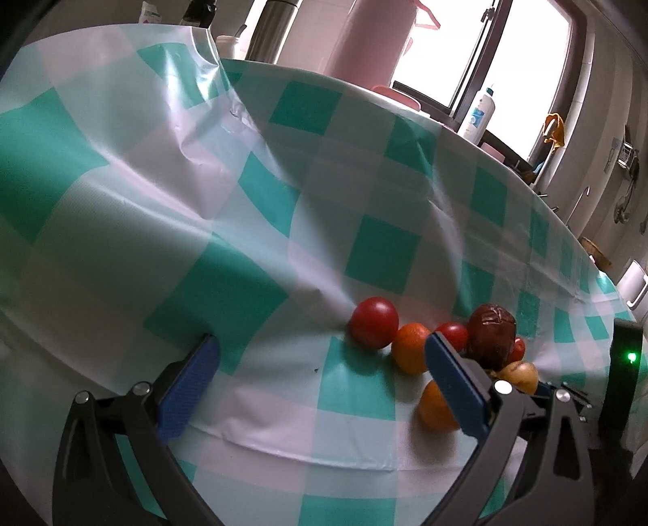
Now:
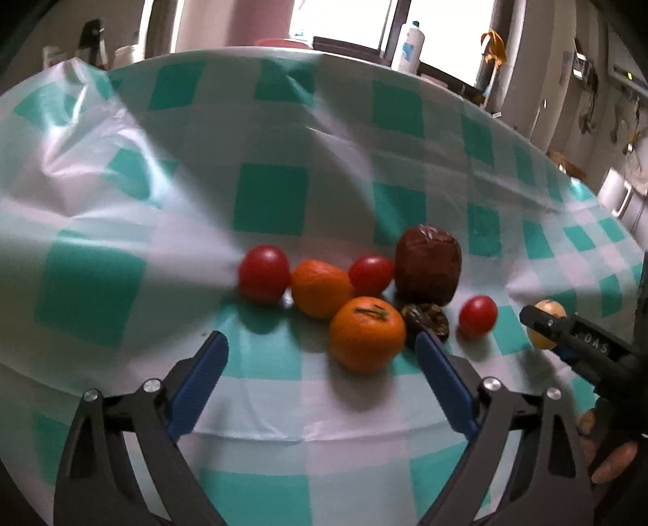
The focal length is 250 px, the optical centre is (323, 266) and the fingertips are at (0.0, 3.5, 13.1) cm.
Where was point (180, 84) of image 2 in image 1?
[313, 109]
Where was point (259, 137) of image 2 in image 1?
[384, 195]
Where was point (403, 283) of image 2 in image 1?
[474, 349]
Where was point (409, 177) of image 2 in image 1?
[487, 260]
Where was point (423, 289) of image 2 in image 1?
[488, 357]
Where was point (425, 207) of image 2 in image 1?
[492, 288]
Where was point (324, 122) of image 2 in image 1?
[439, 197]
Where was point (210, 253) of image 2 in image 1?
[327, 292]
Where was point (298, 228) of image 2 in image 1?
[401, 287]
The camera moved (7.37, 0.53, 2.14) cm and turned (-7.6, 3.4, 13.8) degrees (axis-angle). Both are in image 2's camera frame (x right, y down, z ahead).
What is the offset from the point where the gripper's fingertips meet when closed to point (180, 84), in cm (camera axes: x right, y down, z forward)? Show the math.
Same point in image 1: (313, 109)
Lens distortion: too large to triangulate
Estimated depth ≈ 15.9 cm
Right of the camera ≈ -13.5 cm
Down from the camera ≈ -17.2 cm
Offset = (right, down, depth) − fingertips = (-13.5, -17.2, 15.9) − (0.0, 3.5, 13.1) = (-13.5, -20.7, 2.8) cm
Is that point where the fingertips would close? no
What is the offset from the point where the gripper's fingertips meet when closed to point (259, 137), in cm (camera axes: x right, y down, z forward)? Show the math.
Same point in image 1: (384, 195)
Lens distortion: too large to triangulate
Estimated depth ≈ 18.0 cm
Right of the camera ≈ -5.2 cm
Down from the camera ≈ -10.5 cm
Offset = (right, down, depth) − fingertips = (-5.2, -10.5, 18.0) − (0.0, 3.5, 13.1) = (-5.2, -14.0, 4.9) cm
Is that point where the fingertips would close? no
